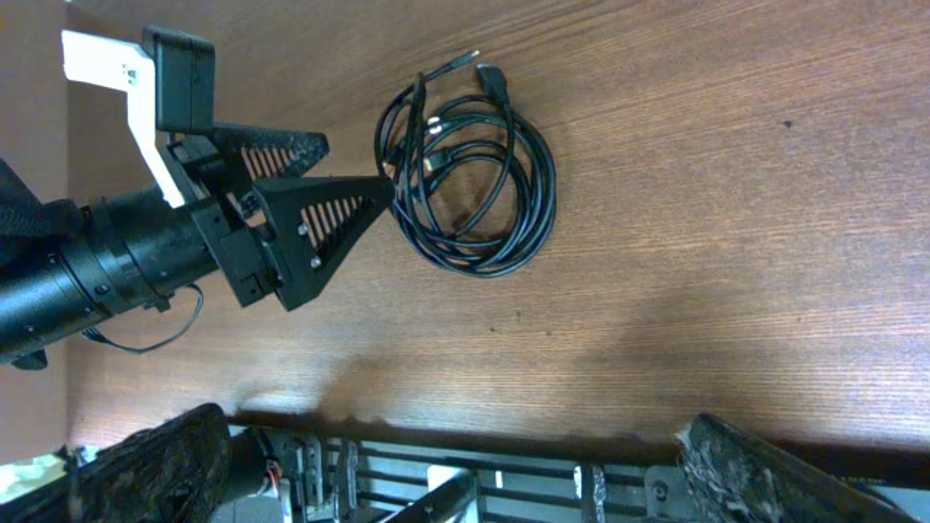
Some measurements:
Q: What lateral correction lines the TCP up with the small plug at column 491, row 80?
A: Maybe 23 mm right.
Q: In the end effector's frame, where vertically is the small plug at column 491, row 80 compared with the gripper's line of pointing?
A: 45 mm up relative to the gripper axis.
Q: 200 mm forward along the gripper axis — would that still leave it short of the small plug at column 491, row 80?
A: Yes.
